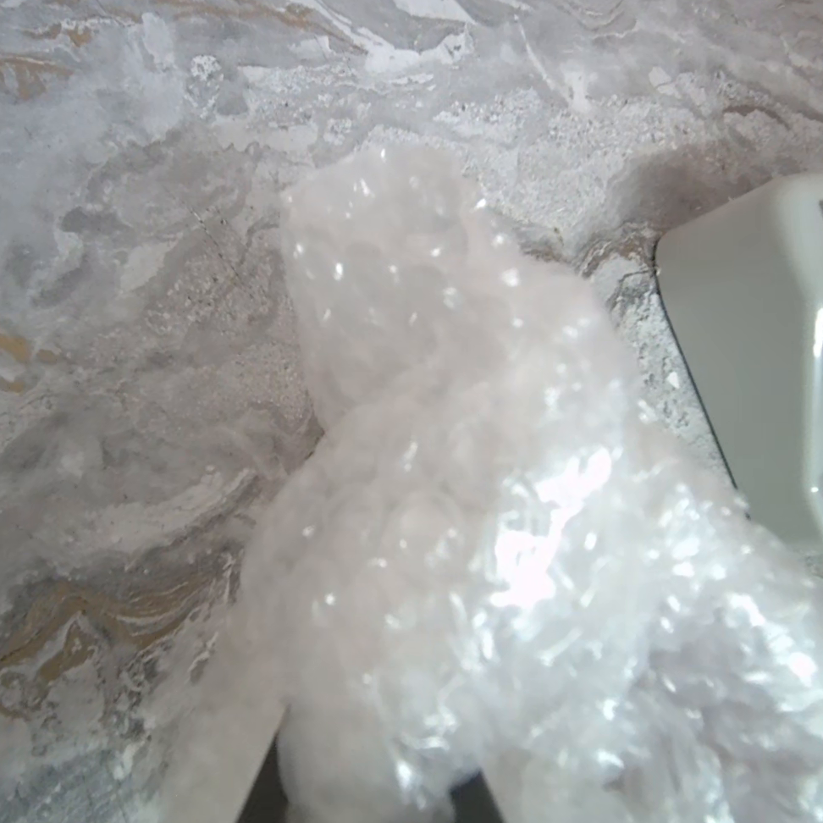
What three-part shift, in the hand's frame, reaches the grey tape dispenser at column 757, row 339? -> 5.0 inches right, 0.8 inches up and 4.4 inches forward.
